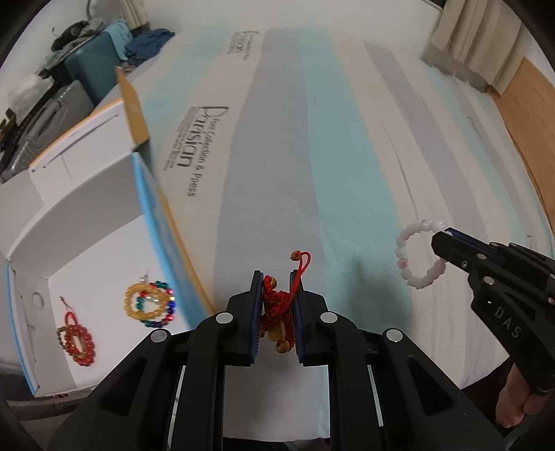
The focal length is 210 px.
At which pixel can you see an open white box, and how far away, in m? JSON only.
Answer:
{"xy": [103, 256], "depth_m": 0.269}

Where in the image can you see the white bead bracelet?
(418,253)

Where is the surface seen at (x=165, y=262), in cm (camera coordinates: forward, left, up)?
(16.3, 9.3, -2.9)

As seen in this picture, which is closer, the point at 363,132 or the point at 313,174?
the point at 313,174

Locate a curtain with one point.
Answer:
(478,41)

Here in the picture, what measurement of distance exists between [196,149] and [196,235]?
0.181 m

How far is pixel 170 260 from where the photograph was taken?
0.177 meters

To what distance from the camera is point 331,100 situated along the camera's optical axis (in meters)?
0.468

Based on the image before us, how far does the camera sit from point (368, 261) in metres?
0.294

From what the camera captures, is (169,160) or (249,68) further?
(249,68)

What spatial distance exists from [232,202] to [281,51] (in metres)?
0.668

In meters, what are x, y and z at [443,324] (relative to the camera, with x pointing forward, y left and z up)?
(0.253, -0.288, -0.165)

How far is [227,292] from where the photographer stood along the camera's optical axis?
268 millimetres

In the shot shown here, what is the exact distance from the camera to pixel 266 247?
29.4 centimetres

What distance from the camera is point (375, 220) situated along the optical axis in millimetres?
322

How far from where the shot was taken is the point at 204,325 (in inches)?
2.77

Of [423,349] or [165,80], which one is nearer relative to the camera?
[423,349]

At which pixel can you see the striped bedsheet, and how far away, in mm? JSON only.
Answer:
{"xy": [312, 156], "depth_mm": 374}

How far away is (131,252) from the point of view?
0.913 feet

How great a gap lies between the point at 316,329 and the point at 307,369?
21.7cm

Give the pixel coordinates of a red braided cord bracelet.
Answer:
[277, 305]

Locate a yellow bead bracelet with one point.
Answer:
[140,300]

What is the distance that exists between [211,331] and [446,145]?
705 millimetres
